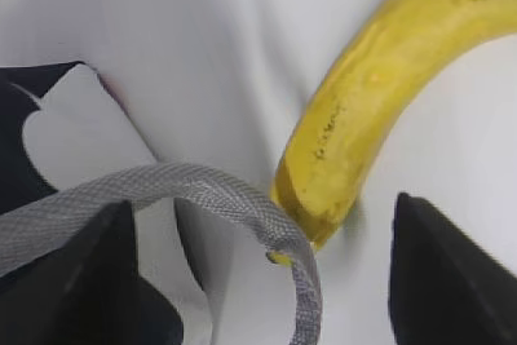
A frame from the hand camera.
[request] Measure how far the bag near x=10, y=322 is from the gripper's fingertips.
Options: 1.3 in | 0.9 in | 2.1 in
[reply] 2.1 in
